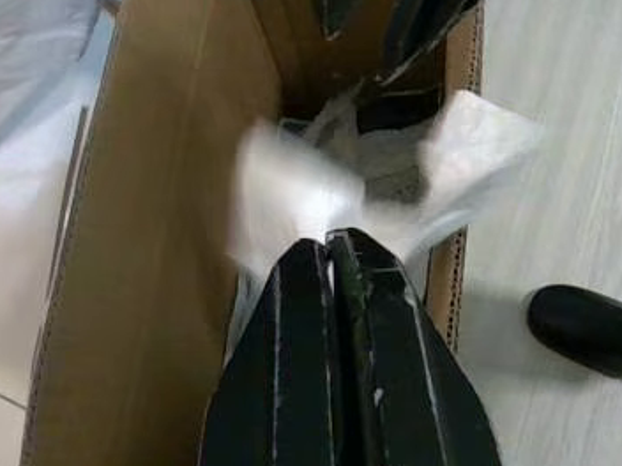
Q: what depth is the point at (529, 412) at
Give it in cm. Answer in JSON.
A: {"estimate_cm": 65.2}
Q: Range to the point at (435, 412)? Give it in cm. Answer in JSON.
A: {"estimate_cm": 7.1}
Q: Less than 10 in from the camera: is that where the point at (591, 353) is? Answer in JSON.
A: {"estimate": false}
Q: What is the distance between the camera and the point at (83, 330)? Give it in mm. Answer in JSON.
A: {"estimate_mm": 359}
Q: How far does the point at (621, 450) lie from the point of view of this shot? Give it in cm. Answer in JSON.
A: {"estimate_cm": 63.3}
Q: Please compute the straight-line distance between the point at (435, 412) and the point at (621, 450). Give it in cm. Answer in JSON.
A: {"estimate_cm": 63.5}
